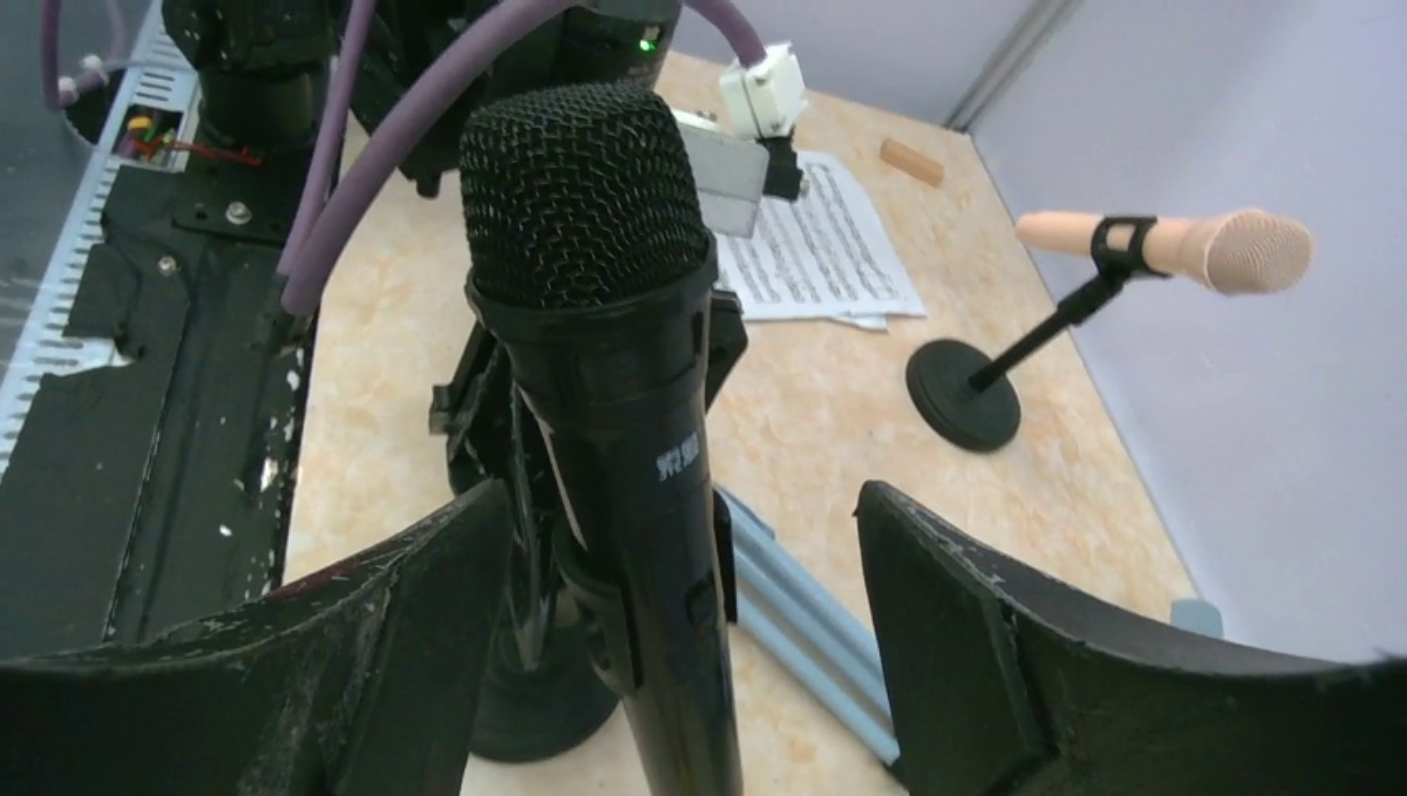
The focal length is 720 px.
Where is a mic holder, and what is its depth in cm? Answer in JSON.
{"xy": [959, 385], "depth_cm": 62.0}
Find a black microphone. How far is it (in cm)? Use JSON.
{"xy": [593, 274], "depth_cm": 12.1}
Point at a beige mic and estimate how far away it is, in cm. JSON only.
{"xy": [1243, 252], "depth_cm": 39.8}
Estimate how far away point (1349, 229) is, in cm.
57.2
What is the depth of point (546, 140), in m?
0.12
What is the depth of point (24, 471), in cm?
33.5
